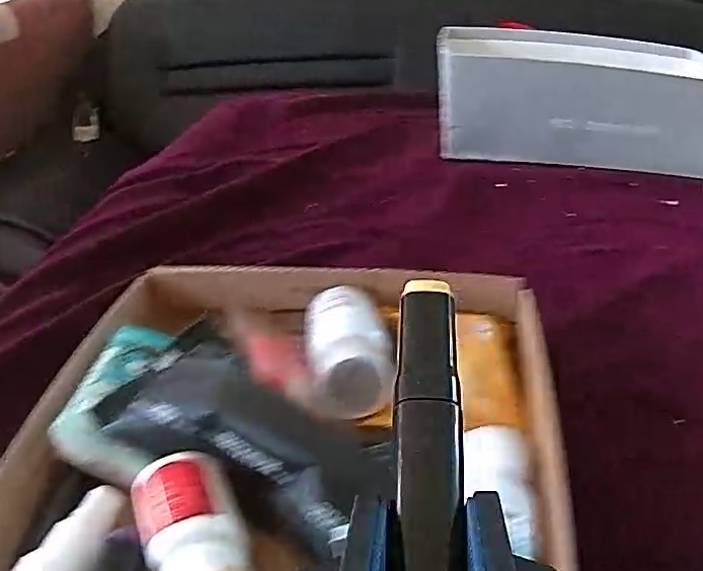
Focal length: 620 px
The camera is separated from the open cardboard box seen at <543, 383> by 236 mm.
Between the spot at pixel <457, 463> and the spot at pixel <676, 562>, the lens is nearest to the spot at pixel <457, 463>.
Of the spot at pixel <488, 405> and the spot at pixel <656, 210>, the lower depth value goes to the spot at pixel <488, 405>.
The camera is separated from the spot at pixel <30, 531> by 209 mm.
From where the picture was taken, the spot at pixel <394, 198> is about 468 mm away.
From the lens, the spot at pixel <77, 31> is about 1566 mm away.
